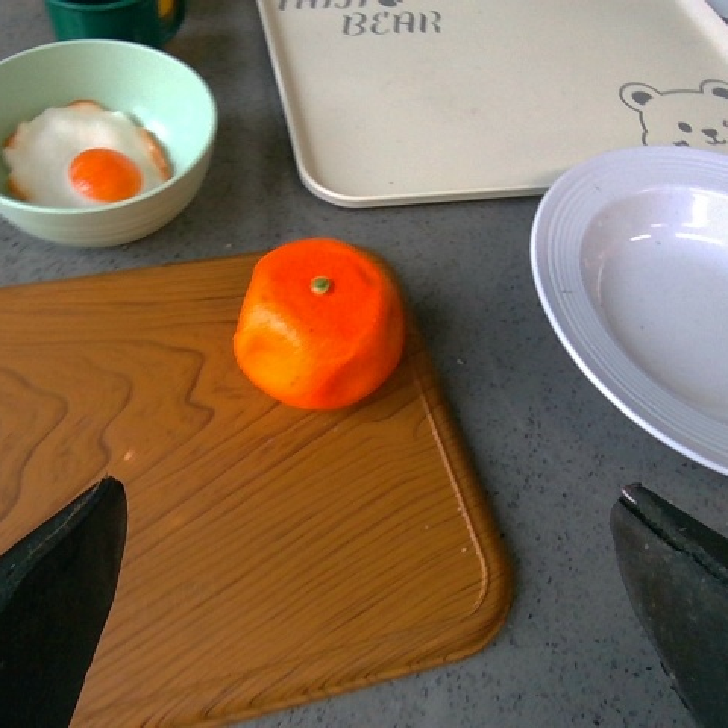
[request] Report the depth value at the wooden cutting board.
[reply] ~24.7 cm
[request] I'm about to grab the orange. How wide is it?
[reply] ~6.9 cm
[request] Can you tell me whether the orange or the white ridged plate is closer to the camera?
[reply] the orange
